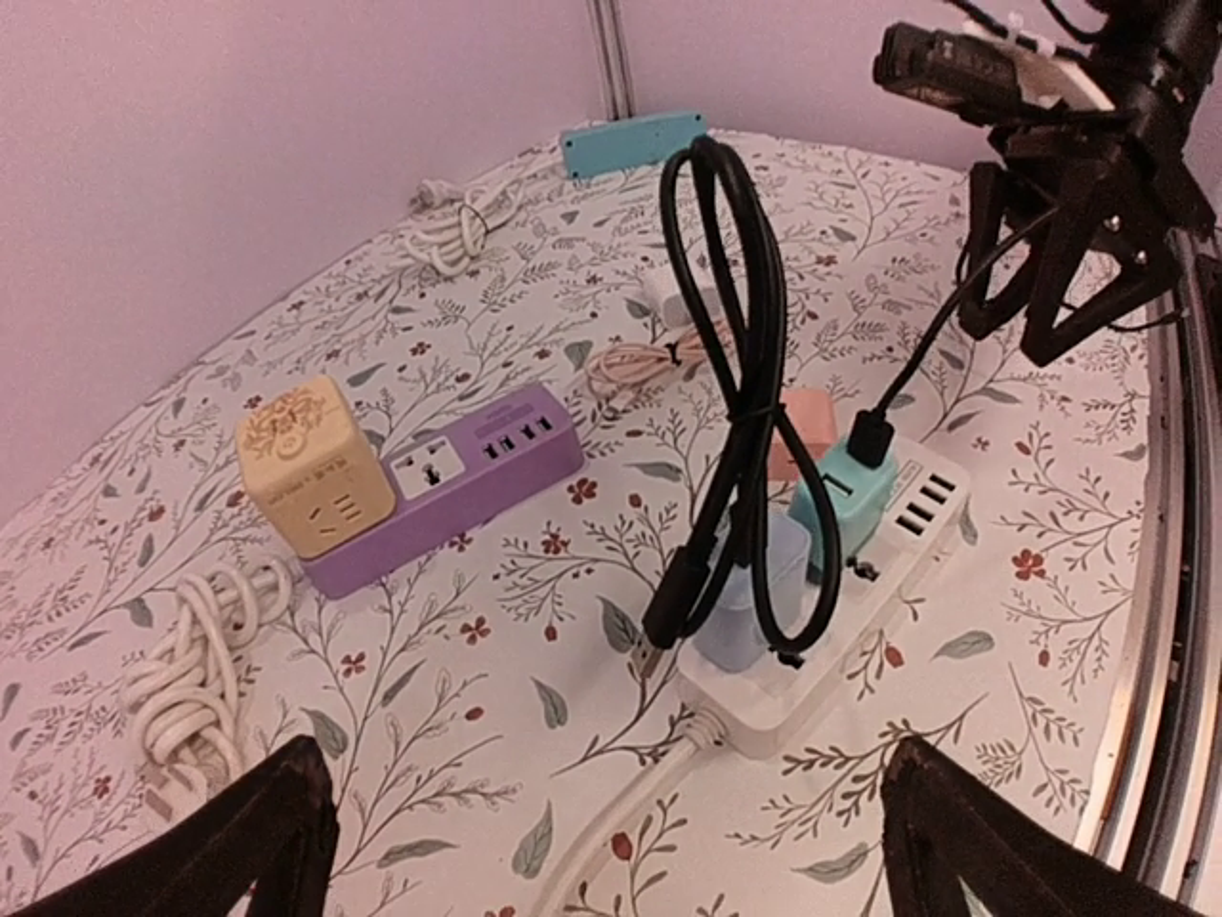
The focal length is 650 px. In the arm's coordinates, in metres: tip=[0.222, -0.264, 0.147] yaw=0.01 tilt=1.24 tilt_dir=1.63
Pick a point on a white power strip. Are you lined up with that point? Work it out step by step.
White power strip: pixel (902, 558)
Where the gripper would land if it went straight down: (663, 894)
Gap right in the picture ≈ 0.106 m
Gap up in the picture ≈ 0.115 m
Picture right, in the arm's axes = (cos(yaw), sin(yaw)) = (cos(0.01), sin(0.01)) = (1.000, 0.010)
Picture up, in the arm's axes = (-sin(yaw), cos(yaw)) = (-0.010, 1.000)
Move = gap right * picture right + gap up * picture up = 0.106 * (1.000, 0.010) + 0.115 * (-0.010, 1.000) = (0.105, 0.116) m
Goal = tip + move = (0.222, -0.264) + (0.105, 0.116) = (0.327, -0.148) m
Distance to move = sqrt(0.105^2 + 0.116^2) = 0.156 m
Lined up (within 0.02 m)? 0.156 >= 0.02, so no
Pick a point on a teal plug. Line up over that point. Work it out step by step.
Teal plug: pixel (854, 505)
Where the gripper would land if it went straight down: (663, 894)
Gap right in the picture ≈ 0.079 m
Gap up in the picture ≈ 0.115 m
Picture right, in the arm's axes = (cos(yaw), sin(yaw)) = (cos(0.01), sin(0.01)) = (1.000, 0.010)
Picture up, in the arm's axes = (-sin(yaw), cos(yaw)) = (-0.010, 1.000)
Move = gap right * picture right + gap up * picture up = 0.079 * (1.000, 0.010) + 0.115 * (-0.010, 1.000) = (0.078, 0.116) m
Goal = tip + move = (0.222, -0.264) + (0.078, 0.116) = (0.300, -0.148) m
Distance to move = sqrt(0.078^2 + 0.116^2) = 0.140 m
Lined up before the move (within 0.02 m)? 0.140 >= 0.02, so no
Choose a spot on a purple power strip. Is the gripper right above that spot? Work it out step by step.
Purple power strip: pixel (480, 461)
Where the gripper would land if it went straight down: (663, 894)
Gap right in the picture ≈ -0.079 m
Gap up in the picture ≈ 0.198 m
Picture right, in the arm's axes = (cos(yaw), sin(yaw)) = (cos(0.01), sin(0.01)) = (1.000, 0.010)
Picture up, in the arm's axes = (-sin(yaw), cos(yaw)) = (-0.010, 1.000)
Move = gap right * picture right + gap up * picture up = -0.079 * (1.000, 0.010) + 0.198 * (-0.010, 1.000) = (-0.081, 0.197) m
Goal = tip + move = (0.222, -0.264) + (-0.081, 0.197) = (0.141, -0.067) m
Distance to move = sqrt((-0.081)^2 + 0.197^2) = 0.213 m
Lined up (within 0.02 m)? 0.213 >= 0.02, so no
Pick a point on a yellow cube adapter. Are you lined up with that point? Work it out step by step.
Yellow cube adapter: pixel (316, 465)
Where the gripper would land if it went straight down: (663, 894)
Gap right in the picture ≈ -0.133 m
Gap up in the picture ≈ 0.150 m
Picture right, in the arm's axes = (cos(yaw), sin(yaw)) = (cos(0.01), sin(0.01)) = (1.000, 0.010)
Picture up, in the arm's axes = (-sin(yaw), cos(yaw)) = (-0.010, 1.000)
Move = gap right * picture right + gap up * picture up = -0.133 * (1.000, 0.010) + 0.150 * (-0.010, 1.000) = (-0.135, 0.149) m
Goal = tip + move = (0.222, -0.264) + (-0.135, 0.149) = (0.087, -0.115) m
Distance to move = sqrt((-0.135)^2 + 0.149^2) = 0.201 m
Lined up (within 0.02 m)? 0.201 >= 0.02, so no
